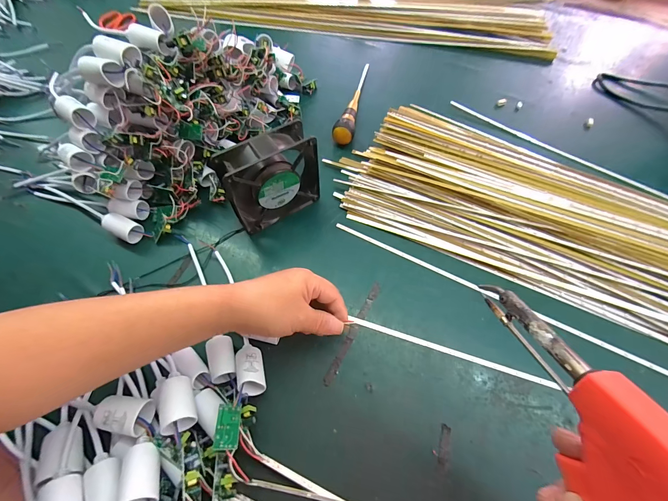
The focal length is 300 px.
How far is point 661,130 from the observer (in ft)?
1.78

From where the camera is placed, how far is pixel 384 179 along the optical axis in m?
0.45

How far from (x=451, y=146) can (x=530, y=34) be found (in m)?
0.48

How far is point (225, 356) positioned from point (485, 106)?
0.61 m

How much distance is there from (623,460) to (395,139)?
421 millimetres

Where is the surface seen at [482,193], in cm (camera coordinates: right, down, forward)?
(20.6, -7.9, 41.5)

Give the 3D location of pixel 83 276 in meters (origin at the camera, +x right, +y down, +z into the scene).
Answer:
(-0.335, 0.035, 0.399)

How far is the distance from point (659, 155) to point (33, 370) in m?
0.89

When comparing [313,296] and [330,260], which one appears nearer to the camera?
[313,296]

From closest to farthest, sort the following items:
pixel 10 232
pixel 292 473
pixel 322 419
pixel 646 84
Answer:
pixel 292 473
pixel 322 419
pixel 10 232
pixel 646 84

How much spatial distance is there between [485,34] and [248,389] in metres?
0.86

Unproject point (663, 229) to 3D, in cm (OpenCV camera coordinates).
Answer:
(41.7, -2.6, 37.8)

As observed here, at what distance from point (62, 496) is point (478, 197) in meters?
0.53

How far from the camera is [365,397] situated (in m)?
0.32

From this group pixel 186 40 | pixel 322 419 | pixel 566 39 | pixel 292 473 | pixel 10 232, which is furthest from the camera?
pixel 566 39

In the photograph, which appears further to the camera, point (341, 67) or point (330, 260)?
point (341, 67)

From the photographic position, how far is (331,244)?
0.42 metres

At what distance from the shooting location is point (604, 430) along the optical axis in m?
0.17

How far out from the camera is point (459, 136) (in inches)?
18.09

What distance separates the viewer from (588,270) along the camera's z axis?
0.38 m

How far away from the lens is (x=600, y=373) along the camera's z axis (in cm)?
17.7

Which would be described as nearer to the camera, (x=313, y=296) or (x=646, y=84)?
(x=313, y=296)

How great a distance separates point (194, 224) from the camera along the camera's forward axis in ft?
1.43
